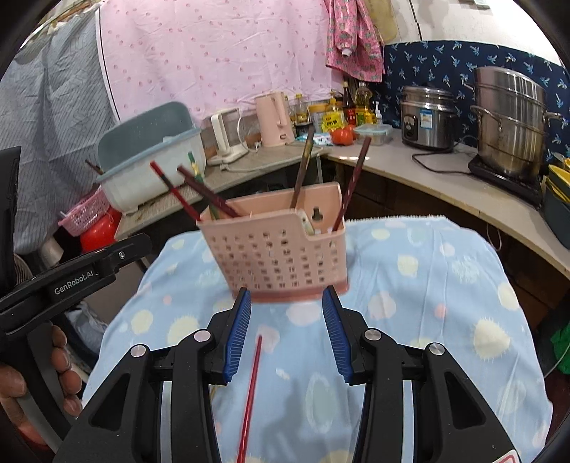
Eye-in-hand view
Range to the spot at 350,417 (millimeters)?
173 millimeters
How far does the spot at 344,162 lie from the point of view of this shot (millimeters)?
727 millimeters
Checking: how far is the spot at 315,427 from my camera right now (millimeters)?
172 millimeters
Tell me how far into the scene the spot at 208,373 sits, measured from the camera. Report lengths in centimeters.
6.3 centimeters
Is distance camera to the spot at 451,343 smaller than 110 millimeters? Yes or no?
no
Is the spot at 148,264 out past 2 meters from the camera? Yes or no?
no
